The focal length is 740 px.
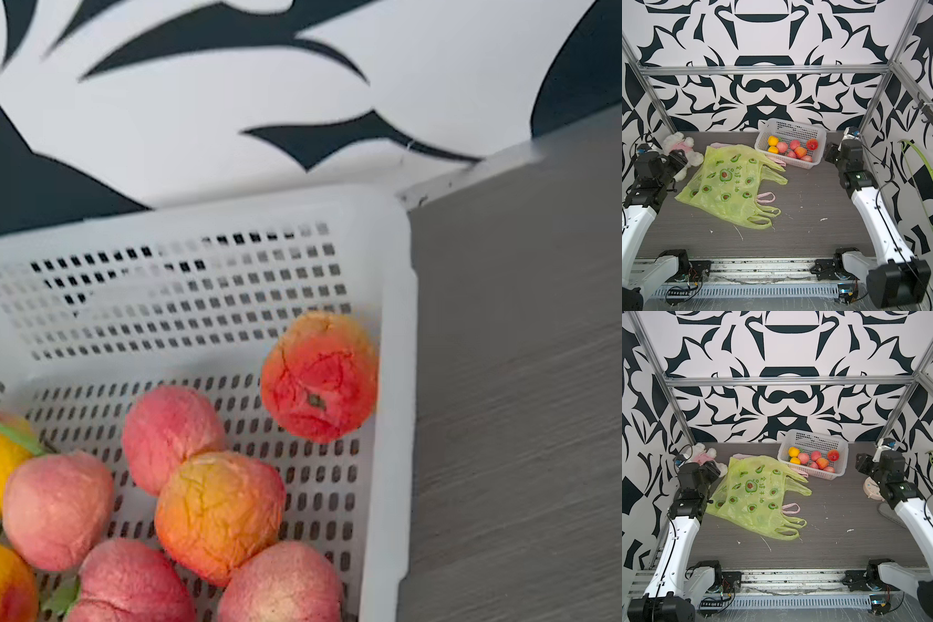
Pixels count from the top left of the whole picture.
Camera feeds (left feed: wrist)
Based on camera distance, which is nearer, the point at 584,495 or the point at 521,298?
the point at 584,495

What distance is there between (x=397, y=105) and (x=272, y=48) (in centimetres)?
9.6

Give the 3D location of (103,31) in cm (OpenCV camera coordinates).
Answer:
(-12.3, -15.4, 44.0)

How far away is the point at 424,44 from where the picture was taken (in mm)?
478

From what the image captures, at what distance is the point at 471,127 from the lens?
1.734 feet

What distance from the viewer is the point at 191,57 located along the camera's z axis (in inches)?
18.07

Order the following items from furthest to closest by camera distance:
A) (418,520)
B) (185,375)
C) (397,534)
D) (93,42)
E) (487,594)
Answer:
1. (185,375)
2. (93,42)
3. (418,520)
4. (487,594)
5. (397,534)

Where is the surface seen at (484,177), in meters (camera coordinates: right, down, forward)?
(0.124, -0.090, 0.541)

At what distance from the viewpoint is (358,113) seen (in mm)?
507

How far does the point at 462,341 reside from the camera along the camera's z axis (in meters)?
0.46

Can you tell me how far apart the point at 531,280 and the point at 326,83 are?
177 millimetres

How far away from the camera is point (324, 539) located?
15.95 inches

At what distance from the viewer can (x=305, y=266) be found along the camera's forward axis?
0.46 m

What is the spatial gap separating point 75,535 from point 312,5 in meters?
0.32

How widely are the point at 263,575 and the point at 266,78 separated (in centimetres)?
28.5

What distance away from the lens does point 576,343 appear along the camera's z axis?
0.43 metres

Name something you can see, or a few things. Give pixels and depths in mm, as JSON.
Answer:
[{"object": "pink peaches", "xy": [276, 615], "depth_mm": 330}]

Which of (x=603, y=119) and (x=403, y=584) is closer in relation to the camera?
(x=403, y=584)
